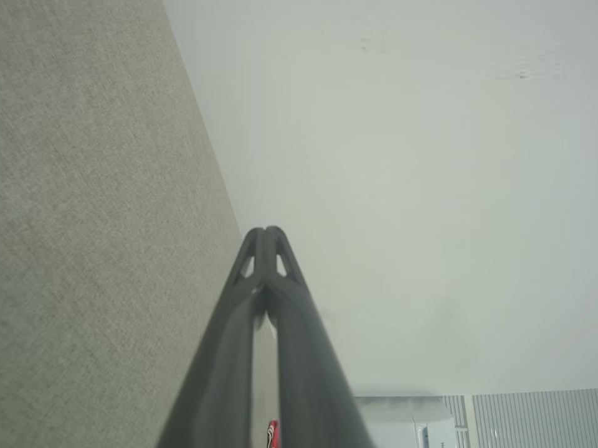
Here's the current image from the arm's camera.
3D distance between the spot at column 54, row 80 and the spot at column 124, row 308	147 mm
3D distance between the spot at column 58, row 256 and the spot at column 392, row 299	873 mm
3D distance between the spot at column 101, row 301 and the spot at column 35, row 186	78 mm
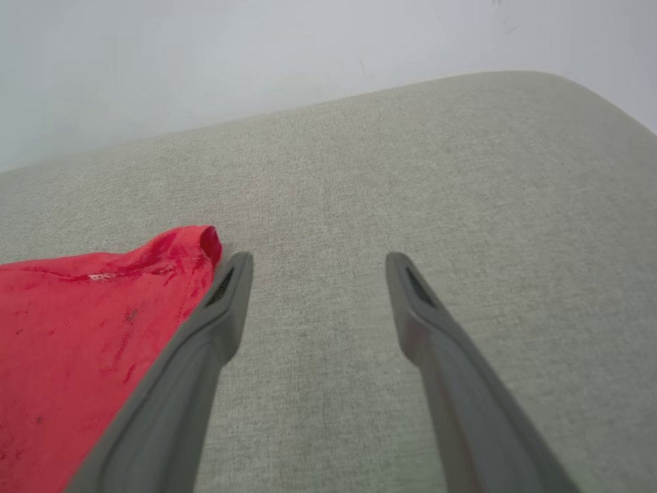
3D distance between the spot at column 473, row 458 and the spot at column 191, row 194	245 mm
3D distance between the spot at column 109, row 316 and the spot at column 252, row 30	417 mm
3D distance between the spot at column 528, row 237 and the spot at column 250, row 90	443 mm
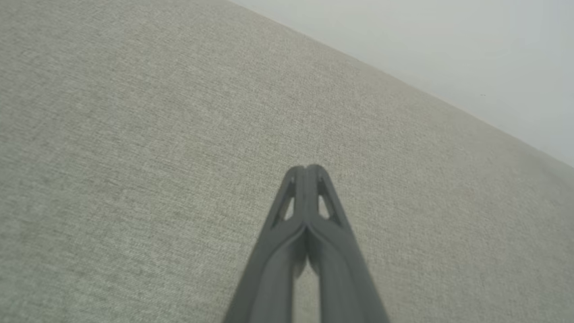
3D distance between the spot at column 164, row 301 and the spot at column 251, row 2	547 mm
3D distance between the spot at column 310, row 156 and the spot at column 39, row 70	189 mm
3D distance between the spot at column 366, row 2 and the spot at column 78, row 316	575 mm
